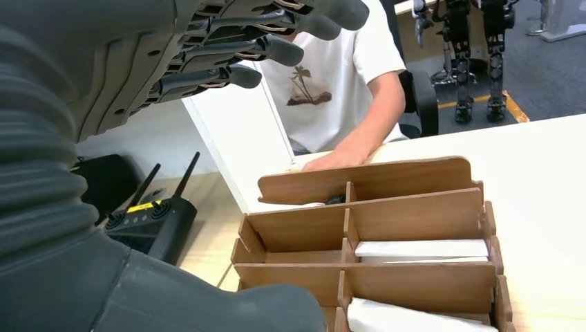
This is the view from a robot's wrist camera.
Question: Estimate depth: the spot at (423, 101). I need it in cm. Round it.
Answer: About 84 cm

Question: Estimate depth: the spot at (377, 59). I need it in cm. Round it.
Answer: About 72 cm

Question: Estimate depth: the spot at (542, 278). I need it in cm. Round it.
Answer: About 26 cm

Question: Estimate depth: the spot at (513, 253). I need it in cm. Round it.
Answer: About 29 cm

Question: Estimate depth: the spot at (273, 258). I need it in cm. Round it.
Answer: About 29 cm

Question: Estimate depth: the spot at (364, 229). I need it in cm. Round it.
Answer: About 26 cm

